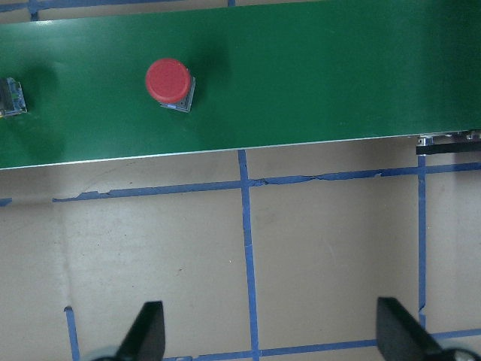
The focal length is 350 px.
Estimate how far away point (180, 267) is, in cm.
47.0
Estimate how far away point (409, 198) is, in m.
0.471
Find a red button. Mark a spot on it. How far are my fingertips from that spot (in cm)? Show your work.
Where the fingertips would meet: at (267, 306), depth ≈ 16.0 cm
Red button: at (167, 79), depth ≈ 31.2 cm
Forward = object depth - fingertip depth = 31.2 - 16.0 = 15.2 cm
Right of the fingertips ≈ -7.8 cm
Down from the fingertips ≈ -14.8 cm
Total distance = √(forward² + right² + down²) = √(15.2² + (-7.8)² + (-14.8)²) = 22.6 cm
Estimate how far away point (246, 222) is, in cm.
46.6
